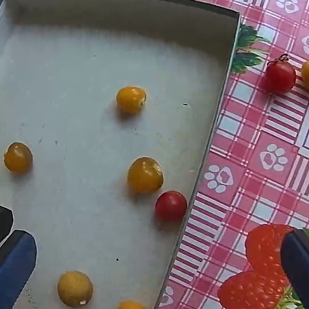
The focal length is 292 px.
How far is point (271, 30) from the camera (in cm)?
20.1
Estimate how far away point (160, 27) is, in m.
0.209
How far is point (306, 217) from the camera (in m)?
0.184
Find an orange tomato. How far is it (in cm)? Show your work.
Position in the image: (144, 175)
Edge pixels: (145, 156), (145, 195)
Size in pixels = 195 - 156 = 39 px
Real size ~ 2.6 cm
Depth = focal length * real size / size in pixels = 292 * 2.6 / 39 = 19.5 cm
